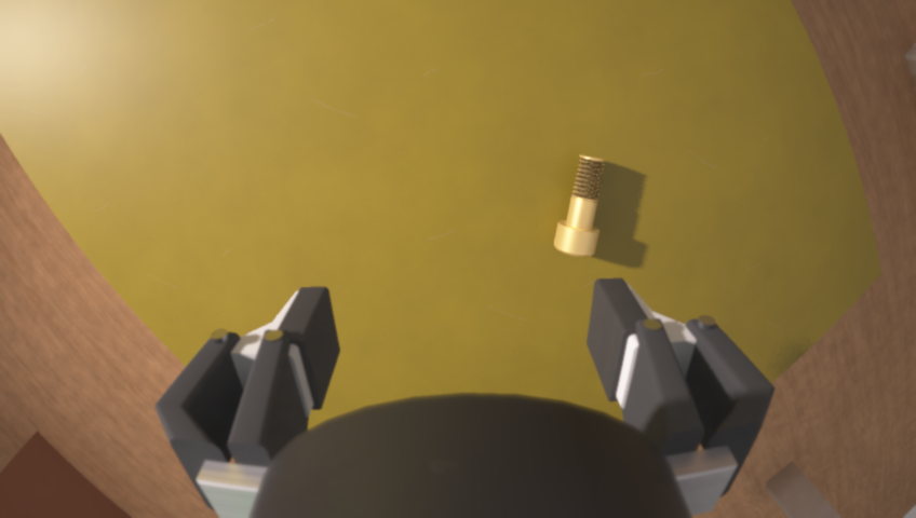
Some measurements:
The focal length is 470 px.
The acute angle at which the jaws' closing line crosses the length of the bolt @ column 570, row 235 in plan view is 80 degrees.
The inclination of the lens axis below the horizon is 71 degrees.
